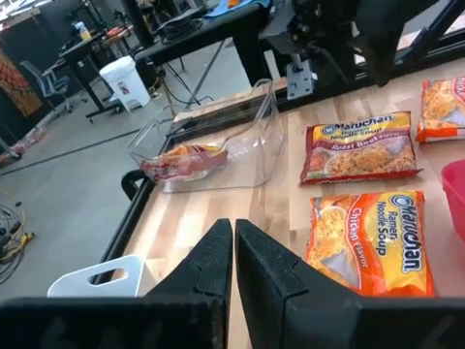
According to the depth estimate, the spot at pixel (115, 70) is 391 cm from the camera.
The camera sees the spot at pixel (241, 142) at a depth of 46 cm.
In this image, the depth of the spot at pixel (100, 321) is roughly 3 cm.
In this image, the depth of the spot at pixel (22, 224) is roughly 281 cm.
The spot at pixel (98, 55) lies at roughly 463 cm from the camera.
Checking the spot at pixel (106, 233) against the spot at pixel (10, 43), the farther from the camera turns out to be the spot at pixel (10, 43).
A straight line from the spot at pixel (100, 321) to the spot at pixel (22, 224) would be 346 cm long.
